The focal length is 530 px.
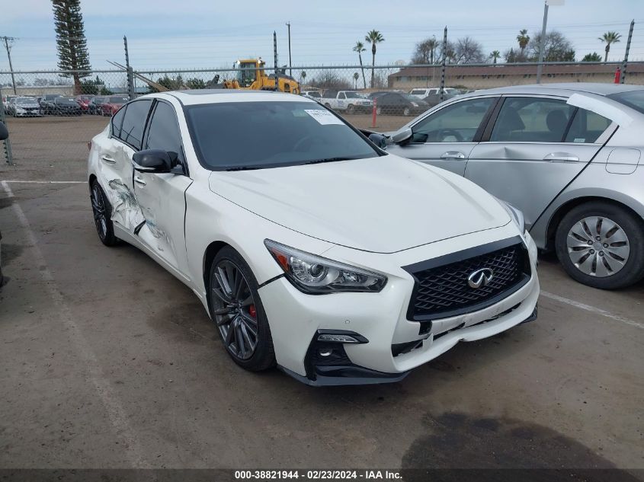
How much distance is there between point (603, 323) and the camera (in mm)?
3781

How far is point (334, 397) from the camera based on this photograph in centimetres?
297

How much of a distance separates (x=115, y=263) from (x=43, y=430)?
2664 millimetres

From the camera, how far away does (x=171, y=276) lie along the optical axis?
481 centimetres

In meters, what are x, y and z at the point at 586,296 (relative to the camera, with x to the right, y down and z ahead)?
(2.10, 0.44, 4.22)

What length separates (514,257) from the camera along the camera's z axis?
3.05 metres

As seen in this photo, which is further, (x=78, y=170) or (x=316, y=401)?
(x=78, y=170)

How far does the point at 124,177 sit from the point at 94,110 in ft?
73.0

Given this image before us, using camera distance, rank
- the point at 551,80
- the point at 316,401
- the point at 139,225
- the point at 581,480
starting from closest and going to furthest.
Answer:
the point at 581,480 → the point at 316,401 → the point at 139,225 → the point at 551,80

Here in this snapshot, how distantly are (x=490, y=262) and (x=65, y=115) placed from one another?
64.0 ft

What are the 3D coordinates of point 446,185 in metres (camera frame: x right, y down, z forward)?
(0.82, -0.37, 3.50)

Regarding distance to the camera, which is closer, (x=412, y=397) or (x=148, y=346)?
(x=412, y=397)

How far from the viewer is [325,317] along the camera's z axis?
8.30 feet

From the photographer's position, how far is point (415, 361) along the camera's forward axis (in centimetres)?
265

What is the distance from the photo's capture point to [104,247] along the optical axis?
567 cm

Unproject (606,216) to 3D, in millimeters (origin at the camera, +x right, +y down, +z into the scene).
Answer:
(2231, -191, 4176)

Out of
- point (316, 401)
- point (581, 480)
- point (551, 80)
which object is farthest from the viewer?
point (551, 80)

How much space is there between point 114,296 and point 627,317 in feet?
13.0

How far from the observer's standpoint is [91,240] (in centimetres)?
593

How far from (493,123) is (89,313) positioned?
3.92 m

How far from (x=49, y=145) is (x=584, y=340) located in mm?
16769

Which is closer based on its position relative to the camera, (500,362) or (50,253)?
(500,362)

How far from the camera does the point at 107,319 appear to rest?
395 cm
